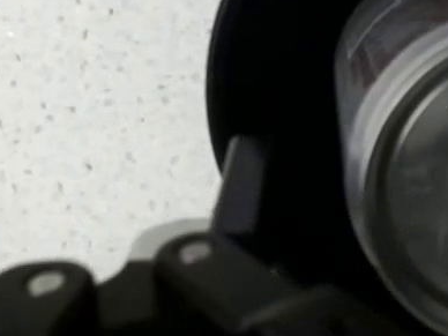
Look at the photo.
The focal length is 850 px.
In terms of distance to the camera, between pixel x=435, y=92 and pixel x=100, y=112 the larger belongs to pixel x=100, y=112.
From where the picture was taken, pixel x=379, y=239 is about 13.5 centimetres away.
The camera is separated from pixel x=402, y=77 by 12.7 centimetres.
